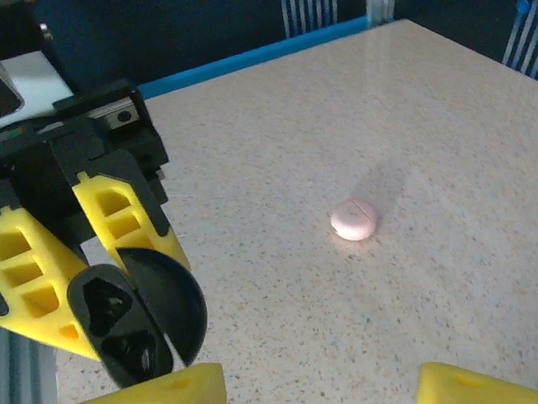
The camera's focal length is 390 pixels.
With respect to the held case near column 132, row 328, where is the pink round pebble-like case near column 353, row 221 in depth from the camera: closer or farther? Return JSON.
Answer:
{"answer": "farther"}
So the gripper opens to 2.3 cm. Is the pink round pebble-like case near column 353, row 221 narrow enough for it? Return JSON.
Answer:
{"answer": false}
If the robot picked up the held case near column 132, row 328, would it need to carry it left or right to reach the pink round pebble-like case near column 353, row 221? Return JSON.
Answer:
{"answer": "right"}
